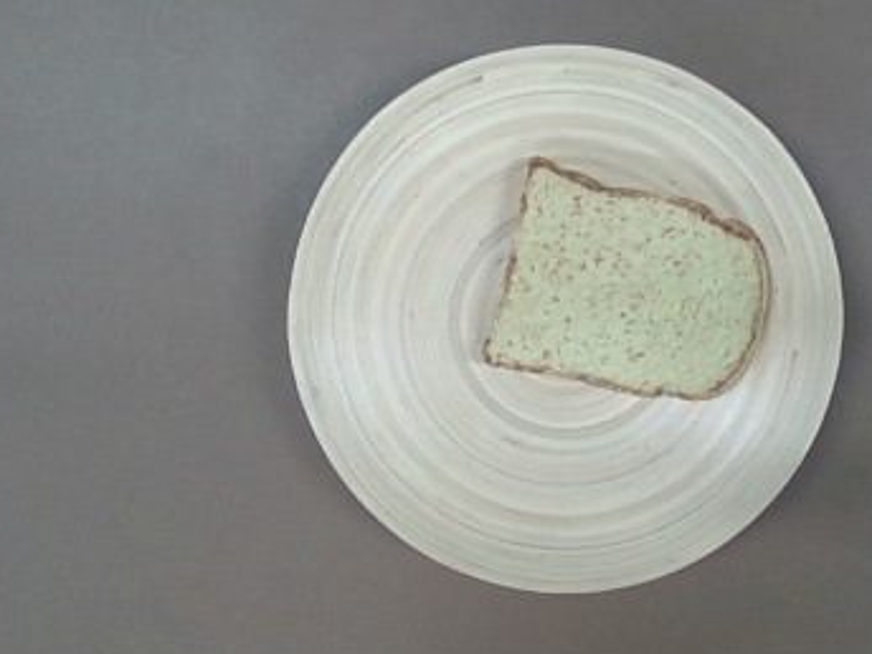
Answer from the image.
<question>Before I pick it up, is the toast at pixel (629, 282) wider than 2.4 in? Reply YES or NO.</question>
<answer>YES</answer>
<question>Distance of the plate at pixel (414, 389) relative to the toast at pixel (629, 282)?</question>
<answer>around 5.4 in</answer>
